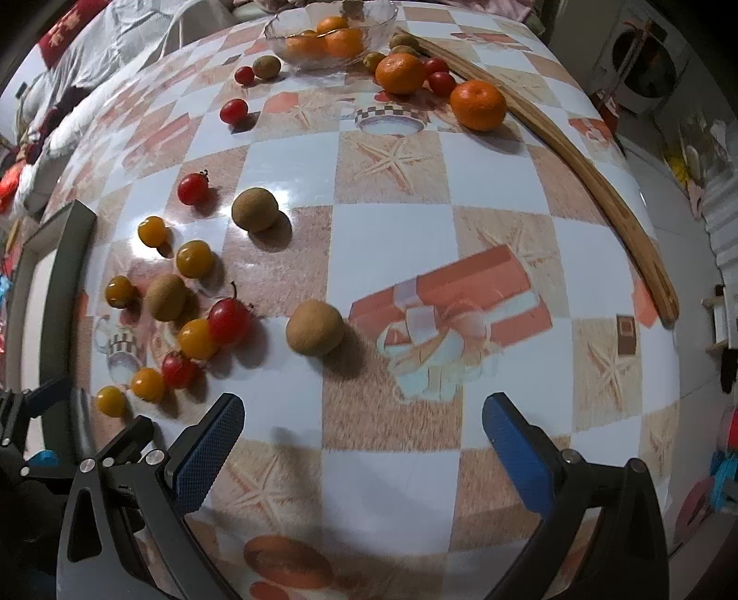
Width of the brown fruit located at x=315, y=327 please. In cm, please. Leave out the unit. 2.4
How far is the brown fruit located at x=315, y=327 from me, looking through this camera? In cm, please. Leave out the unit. 11.4
